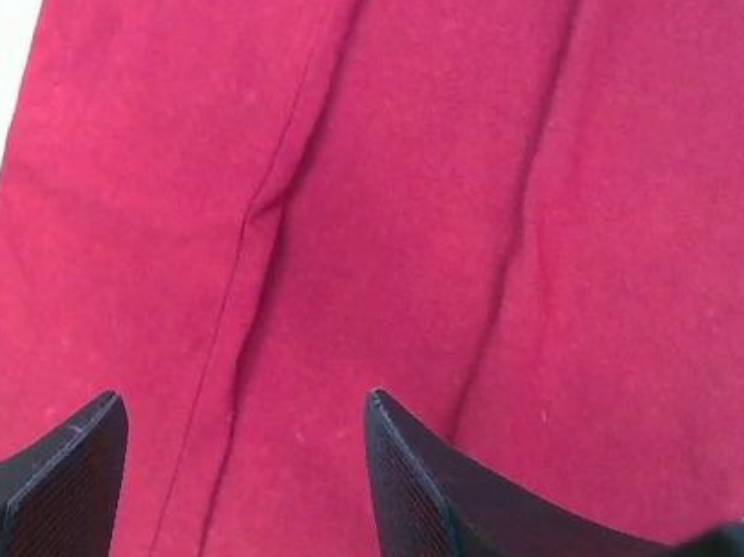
[request] How far is the maroon cloth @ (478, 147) in front of your fingers, counting only the direction they point?
(1) 11.1 cm
(2) 5.8 cm
(3) 3.1 cm
(4) 1.6 cm
[reply] (1) 11.1 cm
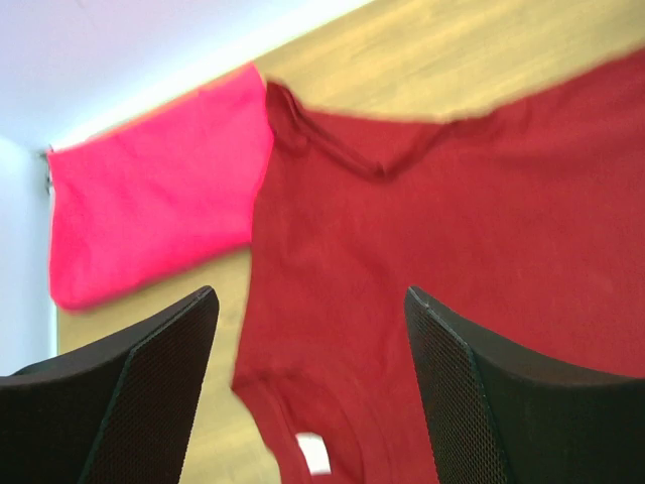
[request] How far is the maroon t-shirt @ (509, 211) in front of your fingers, counting only the direction they point?
(1) 9.3 cm
(2) 27.2 cm
(3) 15.9 cm
(4) 46.6 cm
[reply] (3) 15.9 cm
